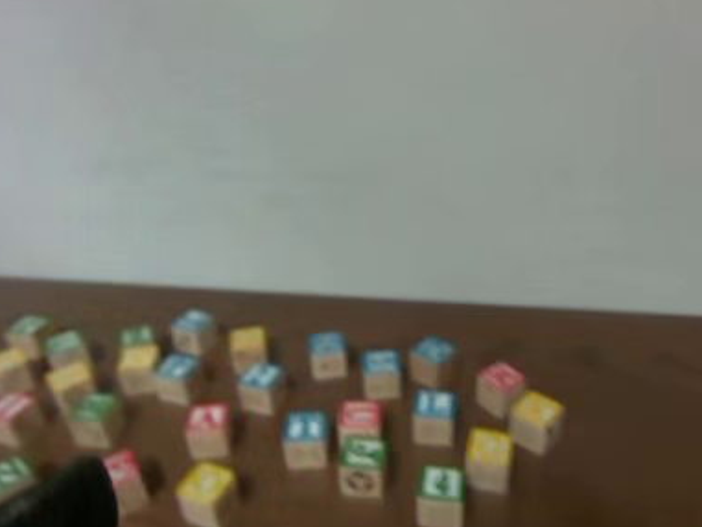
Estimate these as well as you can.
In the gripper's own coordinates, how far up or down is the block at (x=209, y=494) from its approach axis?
The up/down move of the end effector in its own frame that lines it up with the block at (x=209, y=494) is 230 mm down.
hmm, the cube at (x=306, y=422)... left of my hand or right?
Aligning the TCP with the cube at (x=306, y=422) requires a shift to the left.
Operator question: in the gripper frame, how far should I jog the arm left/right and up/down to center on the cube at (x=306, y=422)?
To line the gripper up with the cube at (x=306, y=422) in its own frame, it should move 75 mm left and 221 mm down.
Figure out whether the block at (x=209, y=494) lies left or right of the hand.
To grasp the block at (x=209, y=494), the jaws have to slide left.
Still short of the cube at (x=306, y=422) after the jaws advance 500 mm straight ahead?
No
